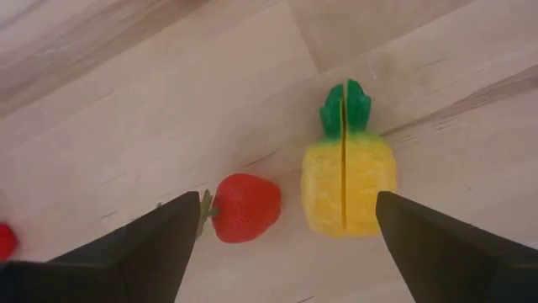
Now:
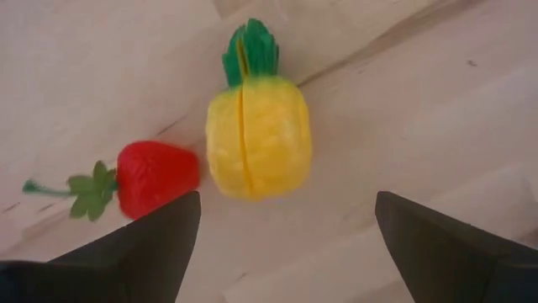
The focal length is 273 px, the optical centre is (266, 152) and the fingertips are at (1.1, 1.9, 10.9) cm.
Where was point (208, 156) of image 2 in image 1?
[306, 196]
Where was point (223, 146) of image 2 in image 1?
[323, 190]
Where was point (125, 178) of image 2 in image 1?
[226, 205]
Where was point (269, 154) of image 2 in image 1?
[365, 202]
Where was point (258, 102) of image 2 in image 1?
[359, 156]
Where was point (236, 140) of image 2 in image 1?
[338, 188]
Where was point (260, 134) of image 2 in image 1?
[359, 184]
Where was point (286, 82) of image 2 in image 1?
[381, 140]
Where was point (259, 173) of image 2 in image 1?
[353, 217]
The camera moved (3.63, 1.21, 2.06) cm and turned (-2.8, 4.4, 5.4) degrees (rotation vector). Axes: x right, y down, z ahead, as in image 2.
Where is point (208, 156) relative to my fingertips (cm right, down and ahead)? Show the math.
In image 1: (306, 196)
Lens distortion: small
With the camera's turn undone = (306, 196) rotated by (2.8, -4.4, -5.4) degrees = (288, 179)
Parallax in x = 288 - 208 = 80 px
Pixels from centre = 288 - 266 = 22 px
Depth = (focal length * move right - pixels from centre * move ahead) / parallax = (273 * 3.63 - 22 * 2.06) / 80 = (990.99 - 45.32) / 80 = 945.67 / 80 = 11.8 cm
Right of the camera = (x - centre x) * depth / focal length = (208 - 266) * 11.8 / 273 = -2.5 cm
Down from the camera = (y - centre y) * depth / focal length = (156 - 152) * 11.8 / 273 = 0.2 cm
From the fingertips = (right, down, depth) - fingertips = (-2.5, 0.2, 11.8) - (1.1, 1.9, 10.9) = (-3.6, -1.7, 0.9) cm
Between the fingers? maybe
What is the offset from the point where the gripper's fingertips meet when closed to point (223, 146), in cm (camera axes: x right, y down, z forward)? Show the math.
In image 1: (323, 190)
Lens distortion: small
With the camera's turn undone = (323, 190) rotated by (2.8, -4.4, -5.4) degrees = (304, 172)
Parallax in x = 304 - 223 = 81 px
Pixels from centre = 304 - 266 = 38 px
Depth = (focal length * move right - pixels from centre * move ahead) / parallax = (273 * 3.63 - 38 * 2.06) / 81 = (990.99 - 78.28) / 81 = 912.71 / 81 = 11.3 cm
Right of the camera = (x - centre x) * depth / focal length = (223 - 266) * 11.3 / 273 = -1.8 cm
Down from the camera = (y - centre y) * depth / focal length = (146 - 152) * 11.3 / 273 = -0.2 cm
From the fingertips = (right, down, depth) - fingertips = (-1.8, -0.2, 11.3) - (1.1, 1.9, 10.9) = (-2.9, -2.1, 0.4) cm
Between the fingers? no
